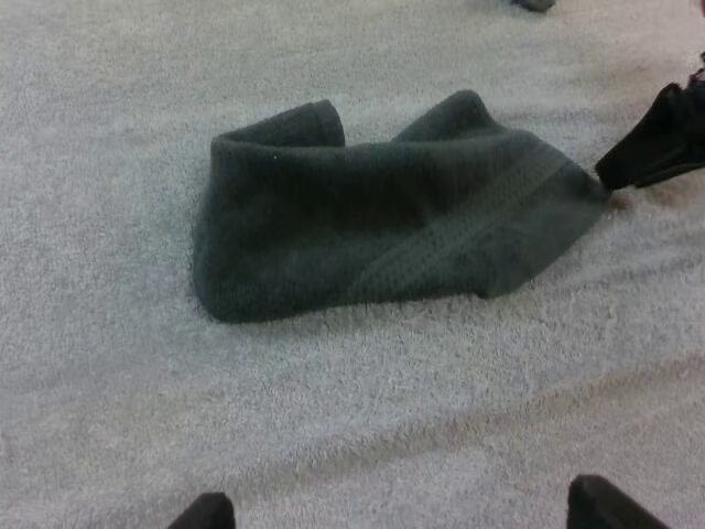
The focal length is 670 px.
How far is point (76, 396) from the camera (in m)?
0.276
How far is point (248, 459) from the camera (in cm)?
27.6
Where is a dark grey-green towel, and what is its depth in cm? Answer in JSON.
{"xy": [375, 220], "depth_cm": 33.8}
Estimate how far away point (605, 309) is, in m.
0.353
